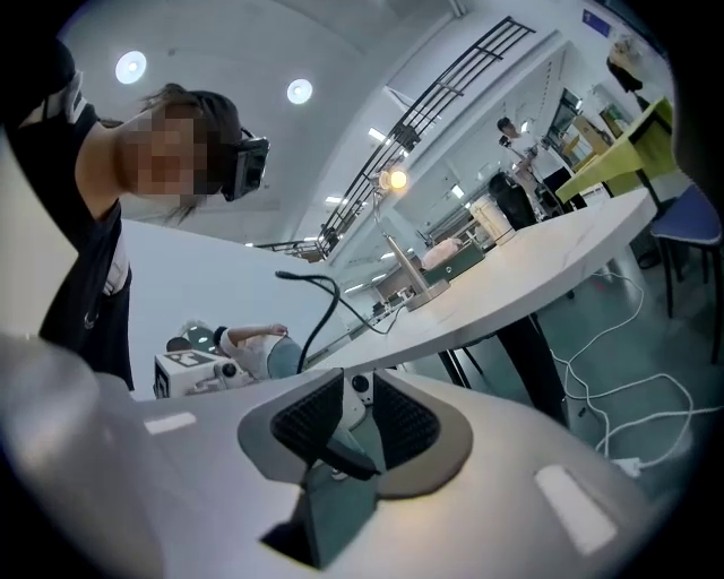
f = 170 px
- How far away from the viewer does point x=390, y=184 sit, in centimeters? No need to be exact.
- Its depth is about 48 cm.
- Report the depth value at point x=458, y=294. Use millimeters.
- Point x=458, y=294 sits about 266 mm away.
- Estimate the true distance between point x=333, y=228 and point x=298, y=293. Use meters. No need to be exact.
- Close to 3.15 m.
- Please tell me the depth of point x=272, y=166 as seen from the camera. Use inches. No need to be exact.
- Roughly 156 in from the viewpoint.
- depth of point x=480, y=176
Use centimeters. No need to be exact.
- About 208 cm from the camera.
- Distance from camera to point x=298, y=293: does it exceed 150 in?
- no
